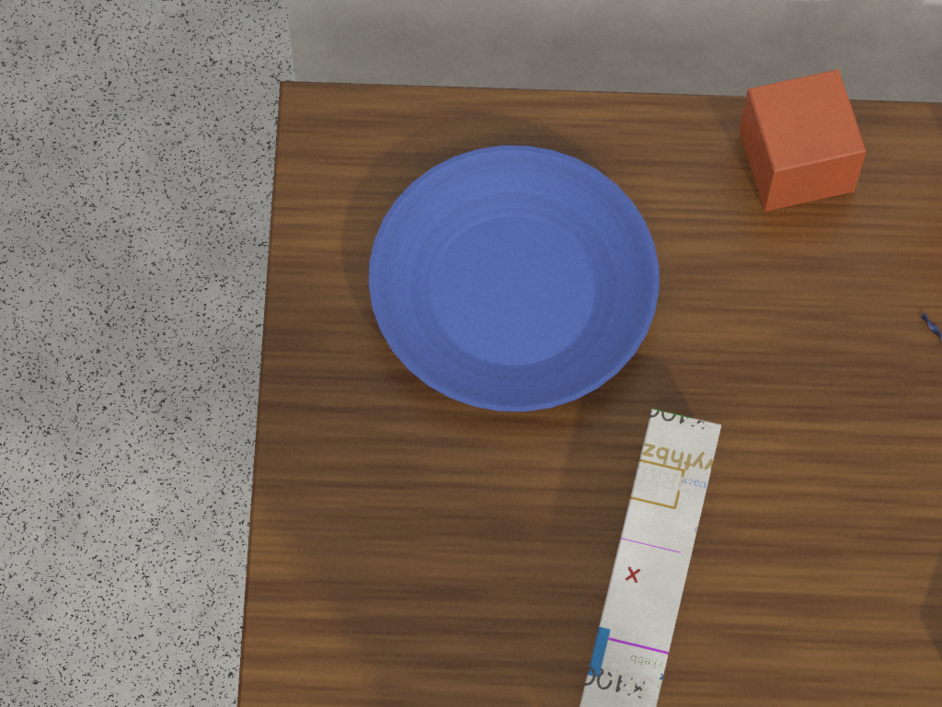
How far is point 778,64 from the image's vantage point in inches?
72.59

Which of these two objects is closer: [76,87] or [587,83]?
[587,83]

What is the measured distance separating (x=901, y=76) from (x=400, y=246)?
0.441 m

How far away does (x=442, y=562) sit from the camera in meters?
1.528

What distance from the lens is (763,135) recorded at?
1568mm

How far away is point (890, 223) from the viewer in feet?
5.268

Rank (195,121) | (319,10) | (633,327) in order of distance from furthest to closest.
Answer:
(195,121) → (319,10) → (633,327)

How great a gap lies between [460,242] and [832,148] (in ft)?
0.711

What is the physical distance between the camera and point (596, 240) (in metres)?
1.591

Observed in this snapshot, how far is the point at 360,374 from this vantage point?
1570mm

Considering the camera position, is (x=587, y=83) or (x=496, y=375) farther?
(x=587, y=83)

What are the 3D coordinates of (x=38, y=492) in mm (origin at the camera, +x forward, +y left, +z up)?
(2375, 367, -117)

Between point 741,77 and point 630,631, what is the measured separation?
1.721 feet

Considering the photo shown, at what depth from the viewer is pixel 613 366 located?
1547mm

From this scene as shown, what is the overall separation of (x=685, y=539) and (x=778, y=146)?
0.773 ft

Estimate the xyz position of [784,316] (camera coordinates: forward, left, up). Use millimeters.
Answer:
(1584, -177, 21)

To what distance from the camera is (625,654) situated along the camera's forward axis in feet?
4.791
